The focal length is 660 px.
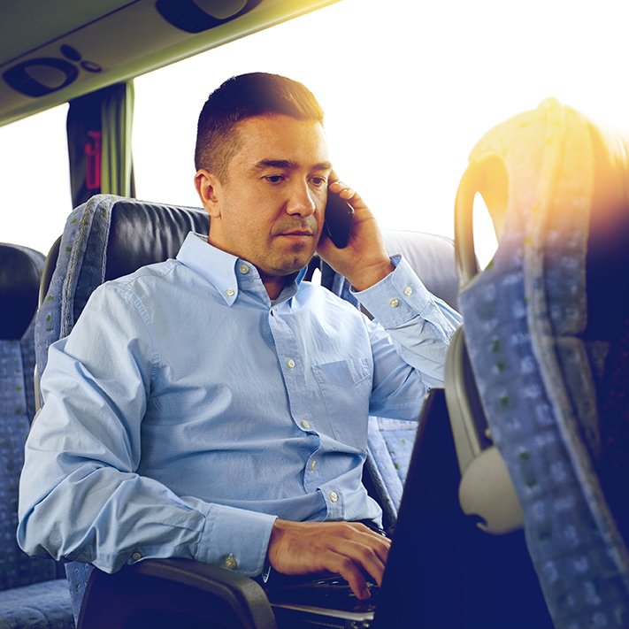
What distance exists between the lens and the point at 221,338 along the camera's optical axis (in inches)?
43.8

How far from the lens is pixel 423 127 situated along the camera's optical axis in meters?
1.78

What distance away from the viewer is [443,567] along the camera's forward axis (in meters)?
0.49

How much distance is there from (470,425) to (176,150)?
2.36 metres

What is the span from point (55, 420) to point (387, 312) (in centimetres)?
58

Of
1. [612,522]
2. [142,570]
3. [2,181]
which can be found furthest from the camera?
[2,181]

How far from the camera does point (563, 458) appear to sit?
0.40 m

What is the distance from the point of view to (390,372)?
4.35 feet

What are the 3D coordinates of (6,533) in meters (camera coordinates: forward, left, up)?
(1.44, 0.67, -0.48)

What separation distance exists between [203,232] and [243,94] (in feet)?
1.01

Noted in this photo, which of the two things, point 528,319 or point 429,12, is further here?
point 429,12

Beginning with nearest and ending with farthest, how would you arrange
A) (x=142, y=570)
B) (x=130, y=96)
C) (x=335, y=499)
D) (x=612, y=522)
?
1. (x=612, y=522)
2. (x=142, y=570)
3. (x=335, y=499)
4. (x=130, y=96)

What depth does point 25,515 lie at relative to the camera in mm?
885

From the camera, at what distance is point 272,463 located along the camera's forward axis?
1.08m

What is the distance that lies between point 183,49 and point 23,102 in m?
1.22

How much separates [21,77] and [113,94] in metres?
0.55

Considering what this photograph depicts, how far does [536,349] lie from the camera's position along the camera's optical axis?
413 millimetres

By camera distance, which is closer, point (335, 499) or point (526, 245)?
point (526, 245)

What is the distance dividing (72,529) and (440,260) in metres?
1.16

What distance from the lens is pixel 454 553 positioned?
1.61ft

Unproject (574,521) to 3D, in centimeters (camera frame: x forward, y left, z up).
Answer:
(40, -16, -12)

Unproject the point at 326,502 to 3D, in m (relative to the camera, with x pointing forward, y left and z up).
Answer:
(1.10, -0.02, -0.31)

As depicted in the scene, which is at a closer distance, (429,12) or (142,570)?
(142,570)
